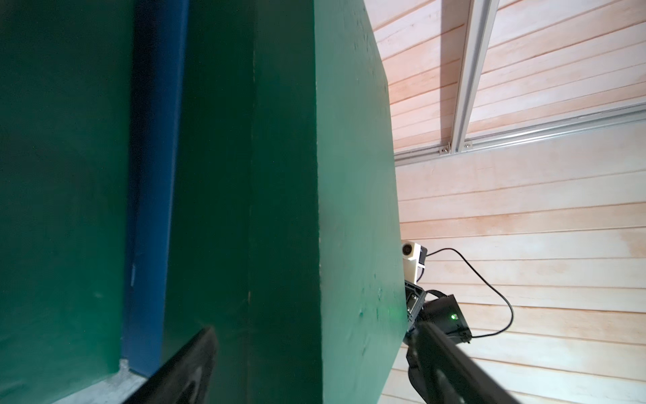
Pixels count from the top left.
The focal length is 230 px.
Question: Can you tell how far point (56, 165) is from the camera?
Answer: 11.0cm

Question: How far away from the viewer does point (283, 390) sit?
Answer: 9.4cm

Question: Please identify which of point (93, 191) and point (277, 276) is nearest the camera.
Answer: Point (277, 276)

